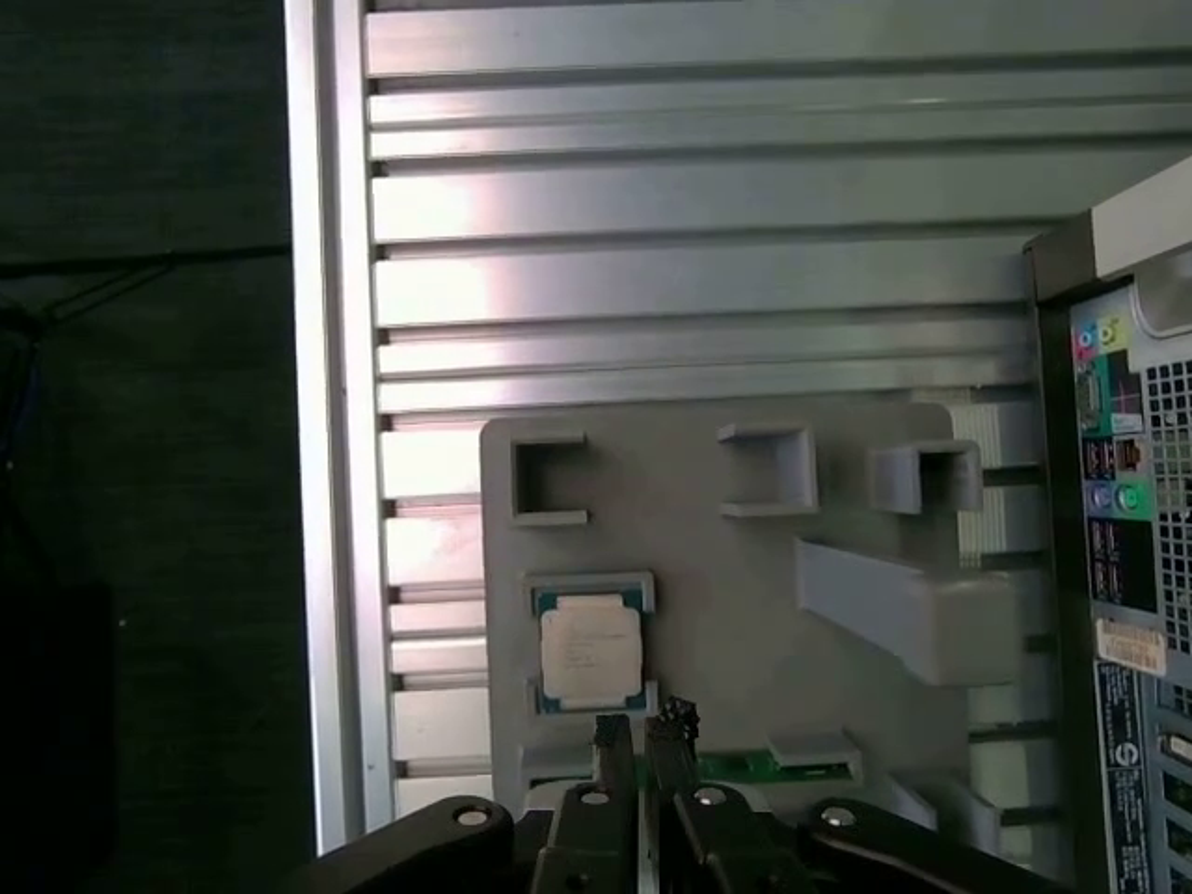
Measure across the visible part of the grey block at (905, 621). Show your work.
True size ≈ 2.7 cm
Endpoints: (899, 660), (915, 566)
Apparent size = sqrt((915 - 899)^2 + (660 - 566)^2) = 95 px
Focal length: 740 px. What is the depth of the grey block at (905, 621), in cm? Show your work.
Depth = focal length * true size / apparent size = 740 * 2.7 / 95 = 21.0 cm
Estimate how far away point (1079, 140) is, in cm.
35.0
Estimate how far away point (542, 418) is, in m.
0.339
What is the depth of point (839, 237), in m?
0.348
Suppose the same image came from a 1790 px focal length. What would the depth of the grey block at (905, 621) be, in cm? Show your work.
Depth = focal length * true size / apparent size = 1790 * 2.7 / 95 = 50.9 cm
